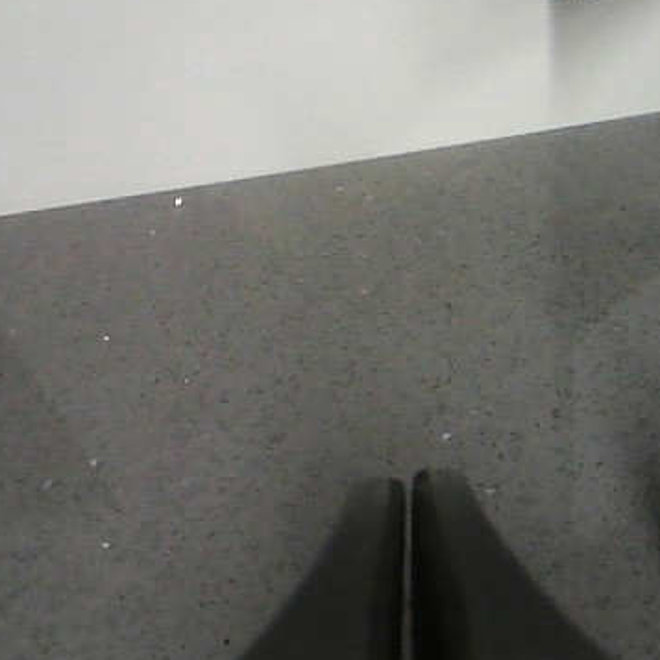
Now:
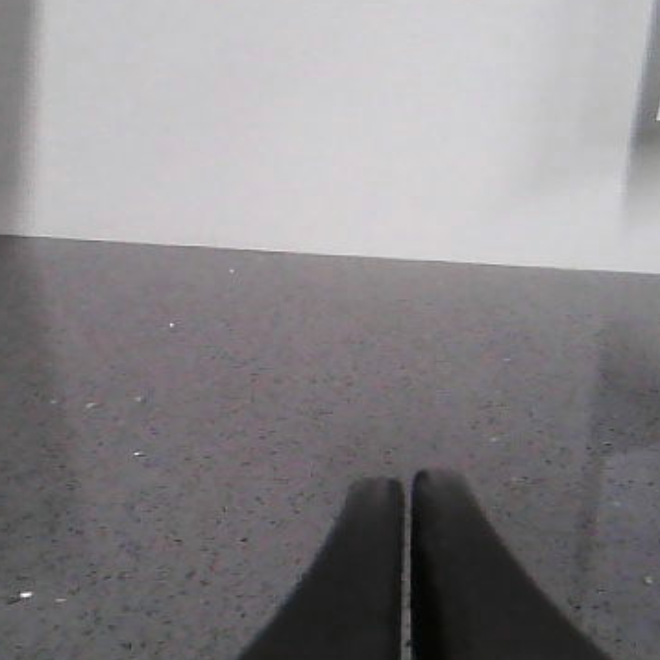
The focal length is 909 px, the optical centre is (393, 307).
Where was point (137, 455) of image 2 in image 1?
[110, 550]
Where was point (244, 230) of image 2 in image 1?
[158, 170]
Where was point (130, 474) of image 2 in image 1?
[107, 579]
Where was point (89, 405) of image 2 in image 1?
[50, 484]
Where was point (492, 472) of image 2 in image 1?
hidden
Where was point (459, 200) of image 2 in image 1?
[376, 97]
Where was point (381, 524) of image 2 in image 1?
on the gripper
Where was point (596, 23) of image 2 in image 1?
out of view
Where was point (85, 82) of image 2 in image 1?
out of view
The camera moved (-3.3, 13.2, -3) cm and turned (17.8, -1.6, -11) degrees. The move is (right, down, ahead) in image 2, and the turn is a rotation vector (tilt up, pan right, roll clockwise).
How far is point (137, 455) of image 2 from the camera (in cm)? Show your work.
Match in image 1: (110, 550)
Lens distortion: small
Without the rotation = (110, 550) rotated by (-17.8, 1.6, 11) degrees = (26, 817)
Shift in y = 817 − 455 = 362 px
Pixels from centre = 817 − 307 = 510 px
Depth = (focal length × move down − pixels from centre × move ahead) / shift = (909 × 13.2 − 510 × (-3)) / 362 = (11998.8 − (-1530)) / 362 = 13528.8 / 362 = 37.4 cm
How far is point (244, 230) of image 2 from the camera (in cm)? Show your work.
Match in image 1: (158, 170)
Lens distortion: small
Without the rotation = (158, 170) rotated by (-17.8, 1.6, 11) degrees = (189, 413)
Shift in y = 413 − 230 = 183 px
Pixels from centre = 413 − 307 = 106 px
Depth = (focal length × move down − pixels from centre × move ahead) / shift = (909 × 13.2 − 106 × (-3)) / 183 = (11998.8 − (-318)) / 183 = 12316.8 / 183 = 67.3 cm
